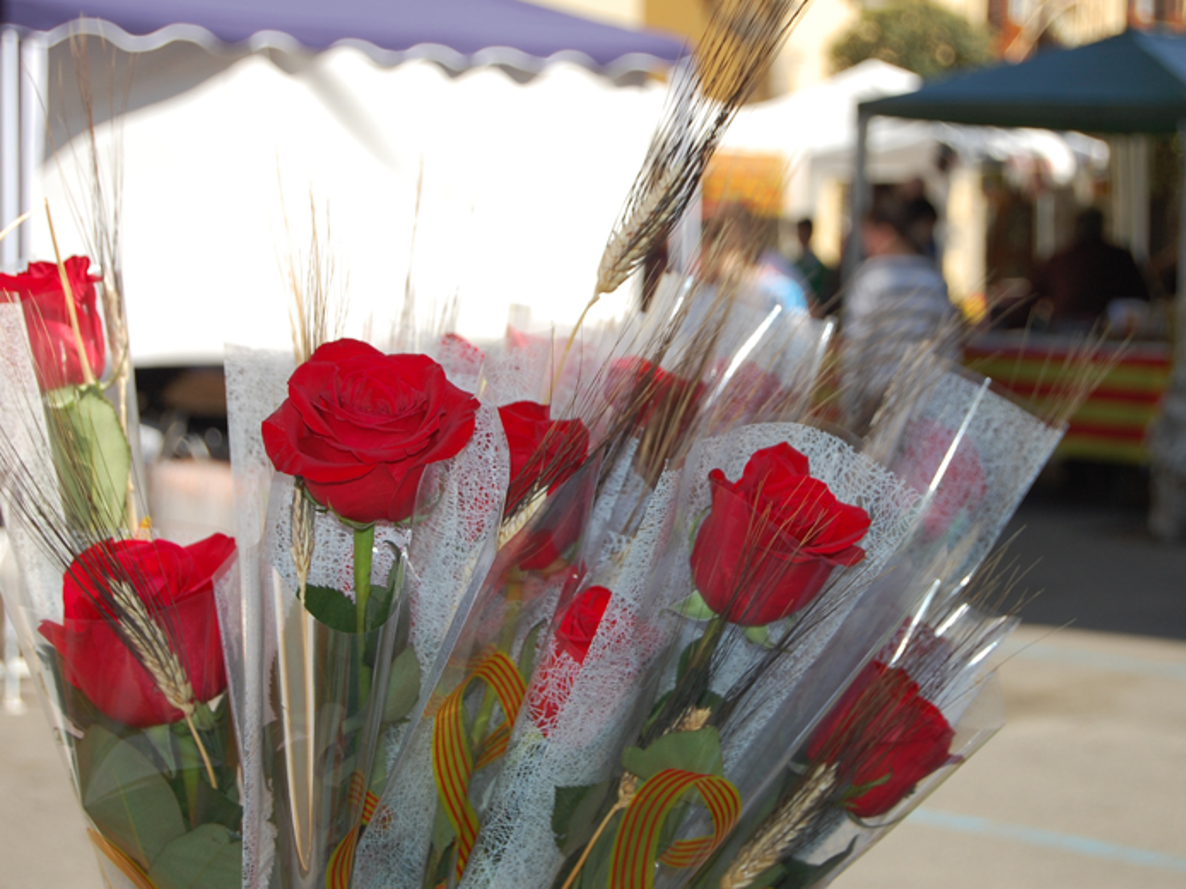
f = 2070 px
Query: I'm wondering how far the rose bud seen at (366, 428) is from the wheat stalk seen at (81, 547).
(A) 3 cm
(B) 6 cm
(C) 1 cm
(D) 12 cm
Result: D
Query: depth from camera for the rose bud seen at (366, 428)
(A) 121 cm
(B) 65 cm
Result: B
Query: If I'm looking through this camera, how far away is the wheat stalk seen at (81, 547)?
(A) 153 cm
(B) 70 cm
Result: B
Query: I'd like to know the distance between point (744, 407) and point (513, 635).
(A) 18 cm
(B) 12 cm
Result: B
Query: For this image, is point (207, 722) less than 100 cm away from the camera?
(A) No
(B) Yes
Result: B
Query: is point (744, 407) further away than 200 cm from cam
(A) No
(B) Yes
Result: A
